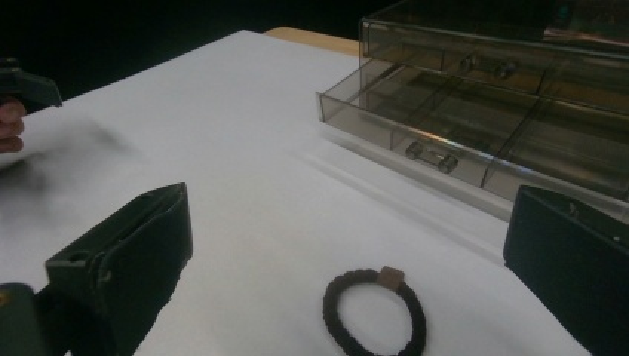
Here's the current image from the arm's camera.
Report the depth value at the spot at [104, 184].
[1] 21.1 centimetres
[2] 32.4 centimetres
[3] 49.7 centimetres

[2]

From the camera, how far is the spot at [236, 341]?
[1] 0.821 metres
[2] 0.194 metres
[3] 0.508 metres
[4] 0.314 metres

[2]

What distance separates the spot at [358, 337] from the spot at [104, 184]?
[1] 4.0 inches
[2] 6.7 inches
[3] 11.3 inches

[3]

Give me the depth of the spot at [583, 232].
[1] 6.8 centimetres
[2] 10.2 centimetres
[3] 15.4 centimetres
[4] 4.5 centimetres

[1]

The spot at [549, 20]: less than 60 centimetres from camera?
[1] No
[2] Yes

[2]

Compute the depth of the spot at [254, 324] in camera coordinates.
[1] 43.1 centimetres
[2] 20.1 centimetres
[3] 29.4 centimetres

[2]

